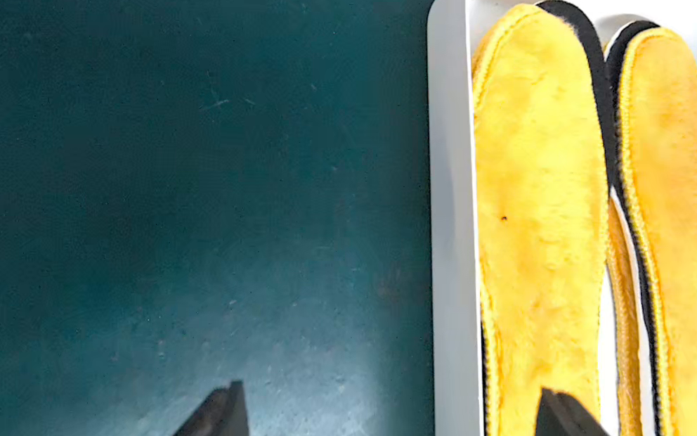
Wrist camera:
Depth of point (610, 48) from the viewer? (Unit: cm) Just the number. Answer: 20.9
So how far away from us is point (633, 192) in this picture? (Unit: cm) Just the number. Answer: 20.2
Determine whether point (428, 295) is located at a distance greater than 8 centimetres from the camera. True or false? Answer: true
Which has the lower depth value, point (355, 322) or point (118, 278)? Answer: point (118, 278)
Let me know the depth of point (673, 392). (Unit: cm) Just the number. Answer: 21.0
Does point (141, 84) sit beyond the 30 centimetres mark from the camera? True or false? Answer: false
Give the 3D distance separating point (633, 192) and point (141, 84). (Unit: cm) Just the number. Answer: 20.3
